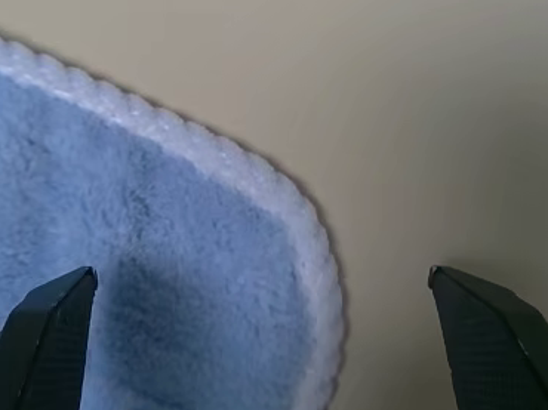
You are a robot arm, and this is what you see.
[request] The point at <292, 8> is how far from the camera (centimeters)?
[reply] 15.2
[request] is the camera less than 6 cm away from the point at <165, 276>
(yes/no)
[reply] No.
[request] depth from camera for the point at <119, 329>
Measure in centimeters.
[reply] 13.8
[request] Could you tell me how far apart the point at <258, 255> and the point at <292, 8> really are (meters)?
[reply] 0.063
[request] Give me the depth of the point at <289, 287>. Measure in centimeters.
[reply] 14.4
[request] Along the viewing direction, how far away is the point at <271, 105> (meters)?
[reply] 0.148
